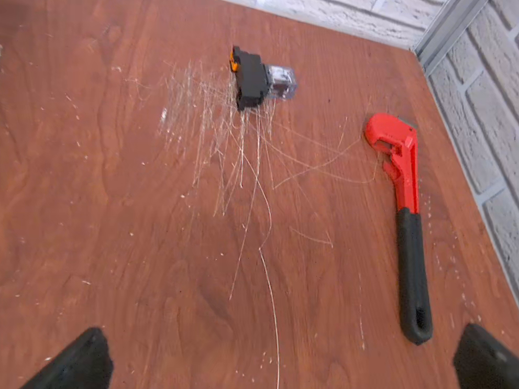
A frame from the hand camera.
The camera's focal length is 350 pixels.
The left-right offset of the red wrench at (405,186) with respect to the end effector is 0.12 m to the right.
Along the gripper's pointing direction, the red wrench at (405,186) lies ahead of the fingertips by 0.25 m.
